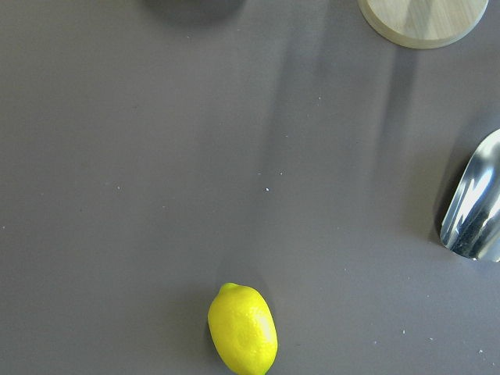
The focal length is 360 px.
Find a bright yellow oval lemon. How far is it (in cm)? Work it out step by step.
Location: (240, 319)
Opposite edges: (211, 337), (273, 321)
Size in the image = √((273 − 211)² + (337 − 321)²) = 64 px
Physical size ≈ 6.0 cm
Depth = focal length × physical size ÷ size in the image = 360 × 6.0 ÷ 64 = 33.8 cm
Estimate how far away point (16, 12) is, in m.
0.435
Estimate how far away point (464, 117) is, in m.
0.402
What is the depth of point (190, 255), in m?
0.400
